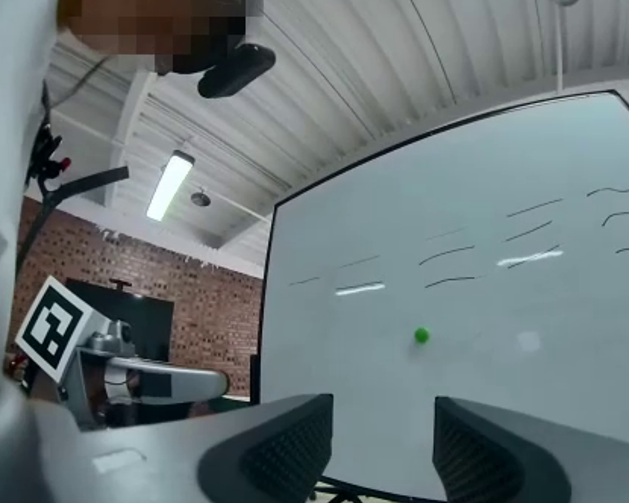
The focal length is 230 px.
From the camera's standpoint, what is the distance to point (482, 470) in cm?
4.2

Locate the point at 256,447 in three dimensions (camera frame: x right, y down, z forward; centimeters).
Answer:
(-2.2, 6.0, 5.8)

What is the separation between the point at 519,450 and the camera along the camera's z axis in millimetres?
32

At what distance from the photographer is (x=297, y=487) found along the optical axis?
69 millimetres

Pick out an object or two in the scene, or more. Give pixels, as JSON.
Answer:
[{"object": "green magnet", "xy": [420, 335]}]

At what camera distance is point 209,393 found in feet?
0.604

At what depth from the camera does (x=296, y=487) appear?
68mm

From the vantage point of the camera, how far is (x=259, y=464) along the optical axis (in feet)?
0.188

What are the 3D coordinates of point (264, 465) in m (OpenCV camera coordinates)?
(-0.021, 0.069, 0.059)

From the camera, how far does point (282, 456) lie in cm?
6.6

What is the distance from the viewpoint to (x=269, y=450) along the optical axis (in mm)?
62
